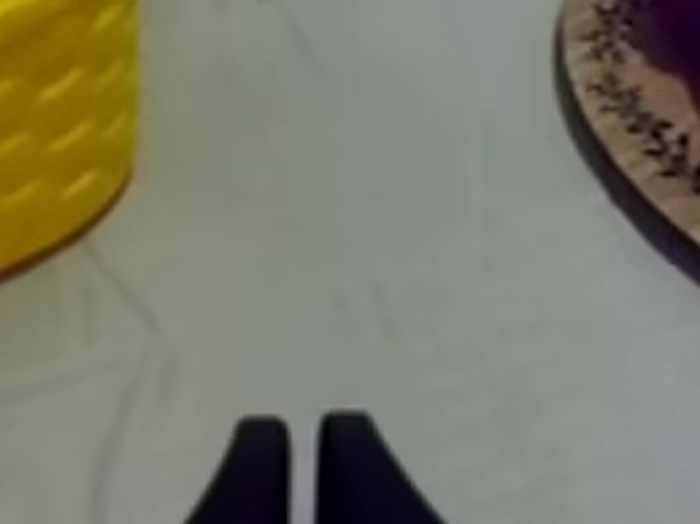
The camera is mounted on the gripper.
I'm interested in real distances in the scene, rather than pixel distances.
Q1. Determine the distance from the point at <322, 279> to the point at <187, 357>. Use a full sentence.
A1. The segment joining the point at <322, 279> and the point at <187, 357> has a length of 0.055 metres.

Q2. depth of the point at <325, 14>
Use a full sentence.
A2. The camera sees the point at <325, 14> at a depth of 0.478 metres.

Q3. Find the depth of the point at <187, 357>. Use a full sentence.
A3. Looking through the camera, the point at <187, 357> is about 0.353 metres away.

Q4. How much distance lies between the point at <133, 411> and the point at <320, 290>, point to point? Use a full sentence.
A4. The distance of the point at <133, 411> from the point at <320, 290> is about 0.078 metres.

